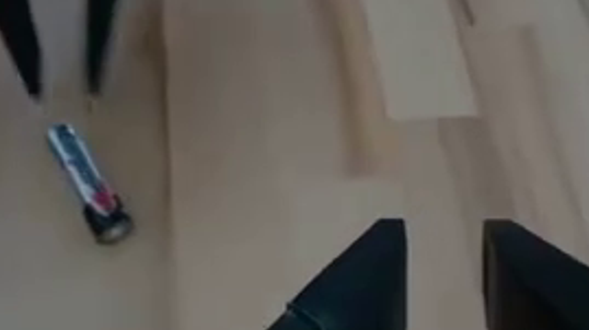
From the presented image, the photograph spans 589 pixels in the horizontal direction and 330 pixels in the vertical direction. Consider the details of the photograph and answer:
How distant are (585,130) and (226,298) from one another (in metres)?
0.17

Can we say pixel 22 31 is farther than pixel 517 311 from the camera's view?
Yes

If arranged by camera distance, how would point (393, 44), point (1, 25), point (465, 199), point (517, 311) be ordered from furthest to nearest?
point (393, 44) > point (465, 199) > point (1, 25) > point (517, 311)

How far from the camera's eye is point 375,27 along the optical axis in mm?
328

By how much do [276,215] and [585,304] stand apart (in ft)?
0.69

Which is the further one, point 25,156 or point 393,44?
point 393,44

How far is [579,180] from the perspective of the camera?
293 mm

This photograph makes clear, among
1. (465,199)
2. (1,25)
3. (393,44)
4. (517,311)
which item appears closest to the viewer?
(517,311)

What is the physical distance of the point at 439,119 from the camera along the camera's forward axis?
12.00 inches

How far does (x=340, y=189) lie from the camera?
287 millimetres

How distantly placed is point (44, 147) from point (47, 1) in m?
0.08

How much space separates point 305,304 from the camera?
0.08 meters

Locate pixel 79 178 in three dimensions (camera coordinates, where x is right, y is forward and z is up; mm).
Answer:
(-78, 271, -5)

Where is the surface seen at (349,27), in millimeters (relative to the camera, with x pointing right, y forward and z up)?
(26, 327, 64)

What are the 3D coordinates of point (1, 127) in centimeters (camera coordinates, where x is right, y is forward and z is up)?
(-11.5, 29.4, 1.5)

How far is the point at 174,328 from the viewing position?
258 millimetres

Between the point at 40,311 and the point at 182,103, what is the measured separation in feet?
0.32

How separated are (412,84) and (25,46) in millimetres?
157

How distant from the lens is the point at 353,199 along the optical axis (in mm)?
284

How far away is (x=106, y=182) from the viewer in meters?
0.28

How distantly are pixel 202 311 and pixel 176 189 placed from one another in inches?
1.99

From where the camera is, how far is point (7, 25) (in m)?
0.26
